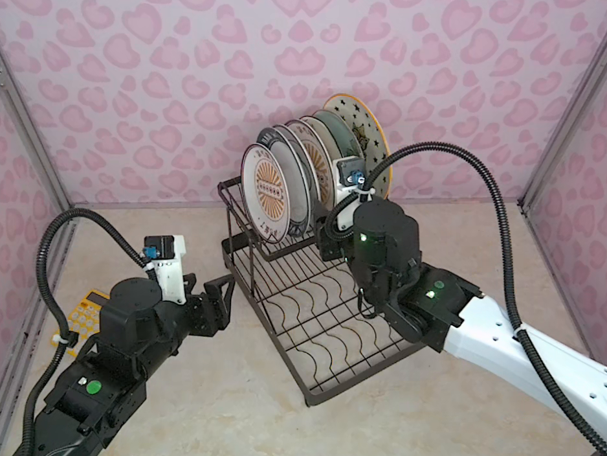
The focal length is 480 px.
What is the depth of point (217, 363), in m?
0.961
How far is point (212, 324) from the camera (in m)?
0.642
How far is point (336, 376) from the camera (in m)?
0.915
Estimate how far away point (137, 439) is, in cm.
86.9
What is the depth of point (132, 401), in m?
0.528
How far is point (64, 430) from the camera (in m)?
0.487
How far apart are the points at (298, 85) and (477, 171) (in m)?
0.585
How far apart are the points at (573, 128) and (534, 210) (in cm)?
25.5
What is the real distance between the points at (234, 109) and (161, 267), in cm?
55.7
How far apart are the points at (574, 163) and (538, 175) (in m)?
0.105
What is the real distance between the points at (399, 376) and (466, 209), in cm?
51.0
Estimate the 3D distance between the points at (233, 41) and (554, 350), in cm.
77.9
